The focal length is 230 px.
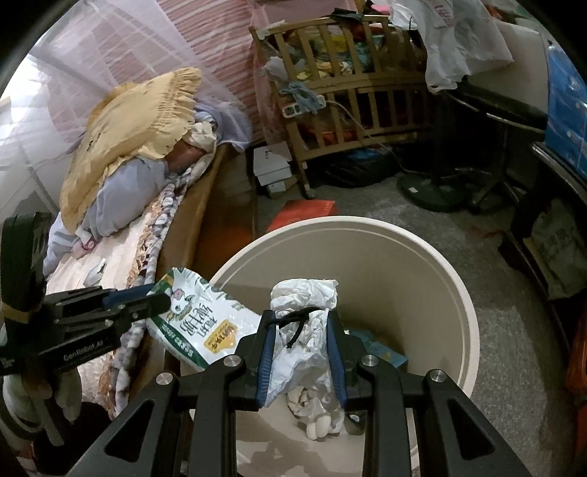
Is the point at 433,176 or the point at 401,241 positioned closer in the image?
the point at 401,241

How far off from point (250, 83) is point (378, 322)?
1536mm

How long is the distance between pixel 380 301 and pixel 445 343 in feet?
0.451

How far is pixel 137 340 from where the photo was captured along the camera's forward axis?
0.668 feet

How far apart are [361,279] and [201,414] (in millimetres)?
267

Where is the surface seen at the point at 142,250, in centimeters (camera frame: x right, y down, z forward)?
(-26.8, -1.7, 33.2)

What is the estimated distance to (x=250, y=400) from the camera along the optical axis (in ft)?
0.205

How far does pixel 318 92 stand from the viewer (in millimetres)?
716

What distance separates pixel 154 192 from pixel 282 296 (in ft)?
1.612

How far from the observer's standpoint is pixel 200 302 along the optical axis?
17.6 cm

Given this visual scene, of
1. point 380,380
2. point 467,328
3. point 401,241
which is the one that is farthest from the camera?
point 401,241

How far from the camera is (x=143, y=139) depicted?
38.1 centimetres

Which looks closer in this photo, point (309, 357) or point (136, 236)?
point (309, 357)

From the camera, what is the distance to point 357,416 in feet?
0.833

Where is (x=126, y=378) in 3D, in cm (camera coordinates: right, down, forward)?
(-18.6, 13.0, 17.2)

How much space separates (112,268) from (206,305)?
376 millimetres

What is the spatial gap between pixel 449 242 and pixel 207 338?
84.9 cm

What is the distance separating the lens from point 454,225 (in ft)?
2.414

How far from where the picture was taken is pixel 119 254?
0.402 m

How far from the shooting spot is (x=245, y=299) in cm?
26.7

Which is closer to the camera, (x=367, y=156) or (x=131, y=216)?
(x=131, y=216)

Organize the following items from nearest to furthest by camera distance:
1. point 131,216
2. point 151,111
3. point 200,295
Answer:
point 200,295
point 151,111
point 131,216

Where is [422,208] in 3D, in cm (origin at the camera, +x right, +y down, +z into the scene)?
(54.3, -21.7, 83.8)
